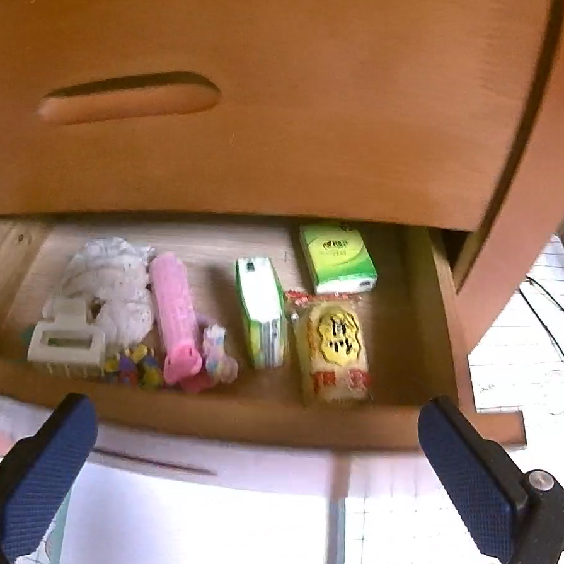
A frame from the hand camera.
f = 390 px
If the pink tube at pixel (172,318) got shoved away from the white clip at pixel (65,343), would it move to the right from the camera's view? yes
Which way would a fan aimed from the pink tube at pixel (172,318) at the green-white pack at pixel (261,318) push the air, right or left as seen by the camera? right
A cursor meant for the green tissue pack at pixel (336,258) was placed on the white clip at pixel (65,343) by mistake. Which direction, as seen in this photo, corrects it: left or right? right
